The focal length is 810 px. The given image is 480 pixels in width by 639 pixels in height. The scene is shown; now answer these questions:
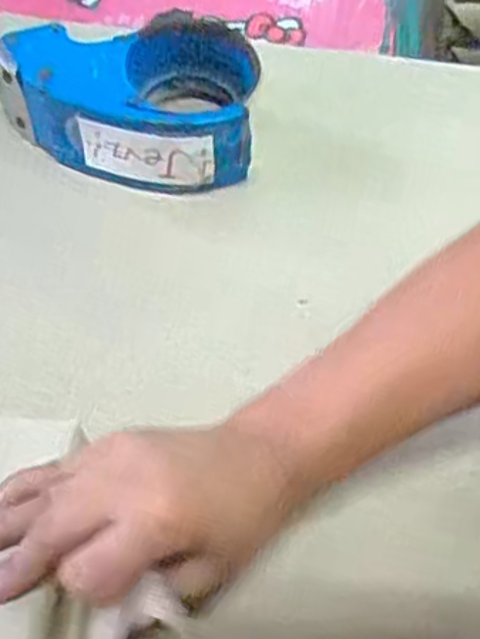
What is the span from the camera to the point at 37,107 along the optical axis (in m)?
0.49

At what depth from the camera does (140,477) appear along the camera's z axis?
316 mm

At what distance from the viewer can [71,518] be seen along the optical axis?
1.028 feet

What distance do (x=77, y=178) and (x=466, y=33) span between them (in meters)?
0.45

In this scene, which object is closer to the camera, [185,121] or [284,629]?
[284,629]

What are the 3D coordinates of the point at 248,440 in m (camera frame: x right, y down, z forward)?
(0.004, 0.053, 0.347)

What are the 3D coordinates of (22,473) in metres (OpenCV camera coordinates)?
(-0.097, 0.068, 0.351)

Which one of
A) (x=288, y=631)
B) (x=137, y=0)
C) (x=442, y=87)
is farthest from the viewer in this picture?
(x=137, y=0)

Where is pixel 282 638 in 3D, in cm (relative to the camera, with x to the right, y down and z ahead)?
(2.0, 14.9, 36.2)

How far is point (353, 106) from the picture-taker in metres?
0.55

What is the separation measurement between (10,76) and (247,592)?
0.32 meters

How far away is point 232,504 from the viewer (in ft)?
1.06

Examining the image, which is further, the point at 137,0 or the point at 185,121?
the point at 137,0

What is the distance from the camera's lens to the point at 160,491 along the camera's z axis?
308mm

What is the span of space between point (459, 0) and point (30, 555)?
0.64 metres

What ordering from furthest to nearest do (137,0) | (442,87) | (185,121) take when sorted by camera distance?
1. (137,0)
2. (442,87)
3. (185,121)

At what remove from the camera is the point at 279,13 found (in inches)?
23.36

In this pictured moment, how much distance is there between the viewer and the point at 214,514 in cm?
31.6

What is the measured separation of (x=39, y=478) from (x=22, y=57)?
0.26 m

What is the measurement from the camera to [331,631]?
36.5cm

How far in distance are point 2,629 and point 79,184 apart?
0.29 m

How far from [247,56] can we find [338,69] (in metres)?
0.08
